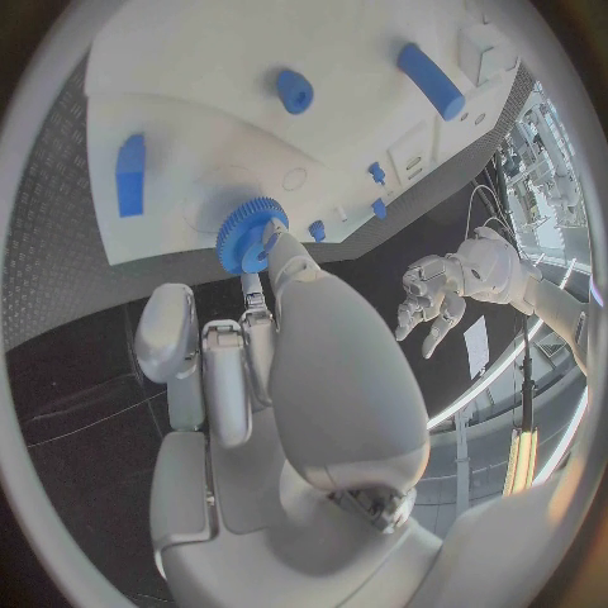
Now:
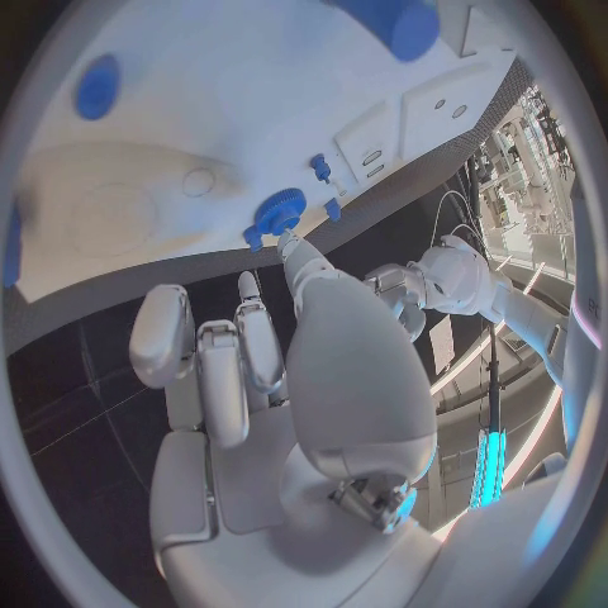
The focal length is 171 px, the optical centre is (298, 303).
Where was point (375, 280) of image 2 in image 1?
[419, 270]
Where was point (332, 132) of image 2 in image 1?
[387, 145]
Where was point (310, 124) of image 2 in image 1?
[374, 141]
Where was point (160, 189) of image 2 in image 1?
[268, 179]
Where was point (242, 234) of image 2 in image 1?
[309, 228]
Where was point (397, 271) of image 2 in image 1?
[437, 261]
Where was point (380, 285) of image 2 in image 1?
[423, 274]
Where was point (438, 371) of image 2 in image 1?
[473, 376]
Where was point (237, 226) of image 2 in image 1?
[307, 219]
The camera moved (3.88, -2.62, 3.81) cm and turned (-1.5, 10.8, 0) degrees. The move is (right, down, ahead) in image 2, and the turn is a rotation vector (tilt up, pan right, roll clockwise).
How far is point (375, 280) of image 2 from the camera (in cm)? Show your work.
In image 1: (419, 270)
Lens distortion: too large to triangulate
Depth by eye ~ 23.8 cm
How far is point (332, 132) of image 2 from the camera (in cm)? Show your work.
In image 1: (387, 145)
Lens distortion: too large to triangulate
Depth by eye ~ 11.1 cm
